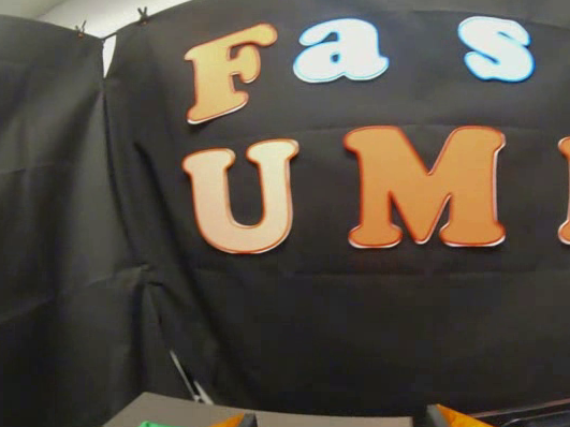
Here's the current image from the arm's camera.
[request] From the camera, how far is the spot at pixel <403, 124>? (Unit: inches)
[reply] 32.3 in.
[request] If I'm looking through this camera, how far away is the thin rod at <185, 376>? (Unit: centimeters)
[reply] 108.3 cm, roughly.
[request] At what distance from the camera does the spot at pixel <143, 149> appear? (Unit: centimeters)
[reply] 107.4 cm, roughly.
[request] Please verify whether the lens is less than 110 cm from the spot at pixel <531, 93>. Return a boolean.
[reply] True
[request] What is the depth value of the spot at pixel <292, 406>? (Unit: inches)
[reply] Estimated at 38.9 in.
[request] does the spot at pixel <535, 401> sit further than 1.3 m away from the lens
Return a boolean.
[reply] False
